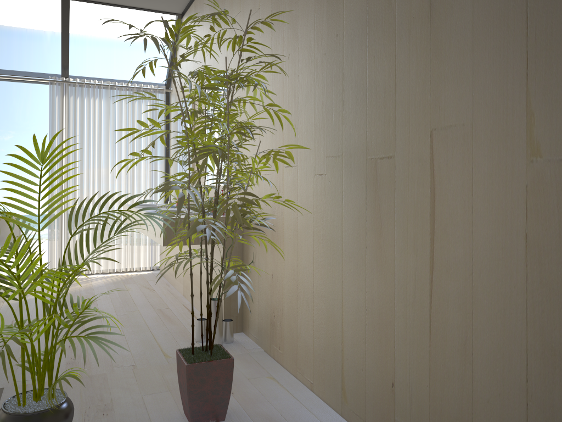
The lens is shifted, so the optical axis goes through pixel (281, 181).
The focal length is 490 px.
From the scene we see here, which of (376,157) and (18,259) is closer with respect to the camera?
(18,259)

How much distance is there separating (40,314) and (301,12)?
293 cm

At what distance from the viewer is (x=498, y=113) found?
134 cm

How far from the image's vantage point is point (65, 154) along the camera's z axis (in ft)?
5.48

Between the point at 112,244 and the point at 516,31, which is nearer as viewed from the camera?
the point at 516,31

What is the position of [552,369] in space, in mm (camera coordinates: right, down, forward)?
(661, 456, 1181)

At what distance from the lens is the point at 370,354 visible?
6.19ft

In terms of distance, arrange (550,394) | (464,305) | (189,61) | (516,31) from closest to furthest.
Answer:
1. (550,394)
2. (516,31)
3. (464,305)
4. (189,61)

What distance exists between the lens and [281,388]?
235 centimetres

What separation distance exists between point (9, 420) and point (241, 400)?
37.8 inches

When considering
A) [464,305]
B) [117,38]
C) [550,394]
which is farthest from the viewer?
[117,38]

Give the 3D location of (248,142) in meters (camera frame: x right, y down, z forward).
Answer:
(-0.21, -0.26, 3.17)

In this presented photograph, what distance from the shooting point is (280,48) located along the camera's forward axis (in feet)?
8.89

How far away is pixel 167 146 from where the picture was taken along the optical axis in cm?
562

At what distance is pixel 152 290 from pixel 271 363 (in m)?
2.17

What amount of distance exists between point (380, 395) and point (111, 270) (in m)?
4.11

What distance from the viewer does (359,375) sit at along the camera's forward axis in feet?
6.43

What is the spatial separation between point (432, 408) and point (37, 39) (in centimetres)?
1566

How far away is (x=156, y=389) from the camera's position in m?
2.34

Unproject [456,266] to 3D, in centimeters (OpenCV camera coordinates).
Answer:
(53, 26, 148)

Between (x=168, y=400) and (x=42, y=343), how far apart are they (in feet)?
4.09

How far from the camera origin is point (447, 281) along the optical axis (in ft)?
4.95

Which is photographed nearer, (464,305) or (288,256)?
(464,305)
